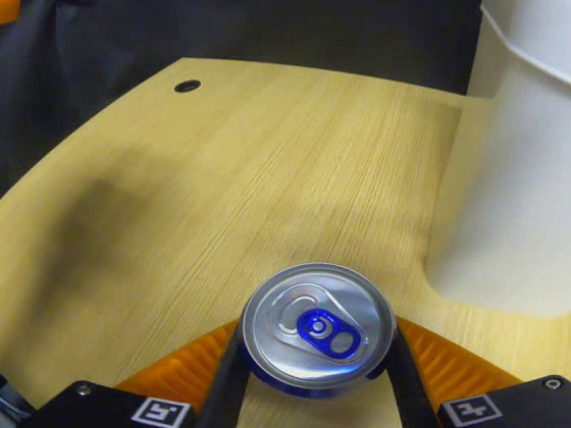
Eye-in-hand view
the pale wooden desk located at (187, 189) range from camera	36.9 cm.
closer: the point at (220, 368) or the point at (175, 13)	The point at (220, 368).
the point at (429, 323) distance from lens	23.4 cm.
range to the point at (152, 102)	52.7 cm.
